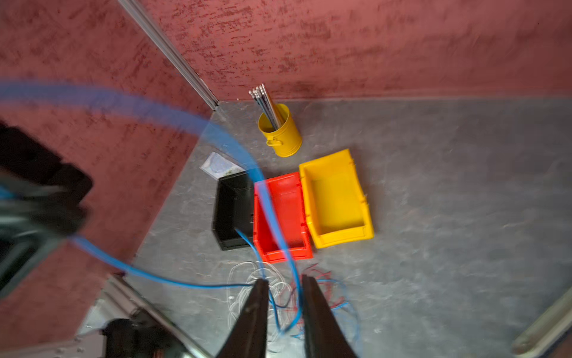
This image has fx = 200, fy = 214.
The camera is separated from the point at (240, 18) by 54.8 centimetres.
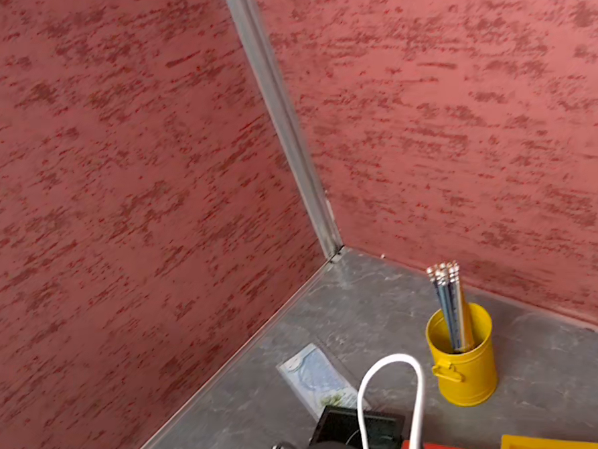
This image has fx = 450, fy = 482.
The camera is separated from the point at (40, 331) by 73.6 centimetres.
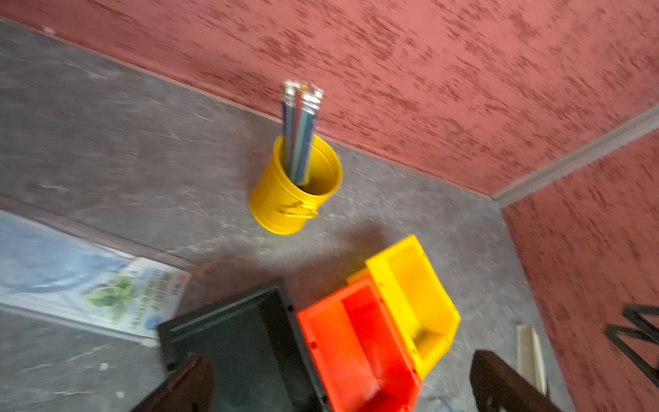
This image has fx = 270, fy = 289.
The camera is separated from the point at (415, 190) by 63.9 centimetres.
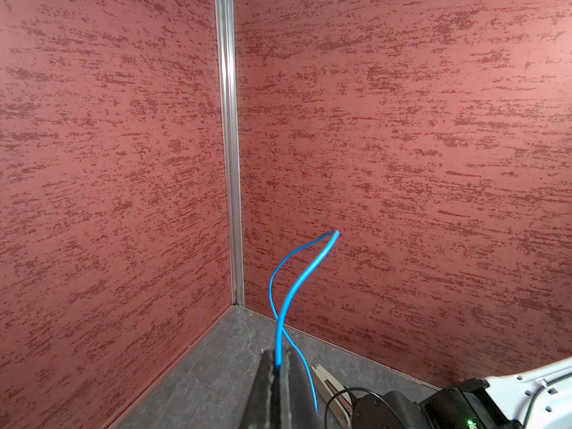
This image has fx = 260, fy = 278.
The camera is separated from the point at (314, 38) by 63.9 centimetres.
